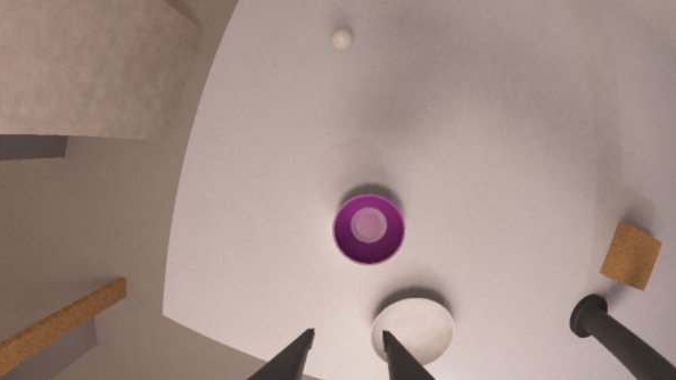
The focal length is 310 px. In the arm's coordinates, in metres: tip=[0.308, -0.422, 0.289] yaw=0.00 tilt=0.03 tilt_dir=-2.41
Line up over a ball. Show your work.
Ball: at (341, 38)
Going straight down, the gripper lands at: (361, 221)
Offset right in the image ≈ -0.033 m
Offset up in the image ≈ 0.264 m
Image right, in the arm's axes = (cos(yaw), sin(yaw)) = (cos(0.00), sin(0.00)) = (1.000, 0.000)
Image up, in the arm's axes = (-sin(yaw), cos(yaw)) = (0.000, 1.000)
Move = offset right × image right + offset up × image up = -0.033 × (1.000, 0.000) + 0.264 × (0.000, 1.000) = (-0.033, 0.264) m
New position = tip + move = (0.308, -0.422) + (-0.033, 0.264) = (0.275, -0.158) m
Distance to move = √((-0.033)² + 0.264²) = 0.266 m
Already lined up (within 0.02 m)? 0.266 ≥ 0.02, so no
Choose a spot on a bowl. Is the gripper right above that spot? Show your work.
Bowl: at (369, 230)
Going straight down, the gripper lands at: (361, 221)
Offset right in the image ≈ 0.011 m
Offset up in the image ≈ -0.012 m
Image right, in the arm's axes = (cos(yaw), sin(yaw)) = (cos(0.00), sin(0.00)) = (1.000, 0.000)
Image up, in the arm's axes = (-sin(yaw), cos(yaw)) = (0.000, 1.000)
Move = offset right × image right + offset up × image up = 0.011 × (1.000, 0.000) + (-0.012) × (0.000, 1.000) = (0.011, -0.012) m
New position = tip + move = (0.308, -0.422) + (0.011, -0.012) = (0.319, -0.434) m
Distance to move = √(0.011² + (-0.012)²) = 0.016 m
Lined up (within 0.02 m)? 0.016 < 0.02, so yes
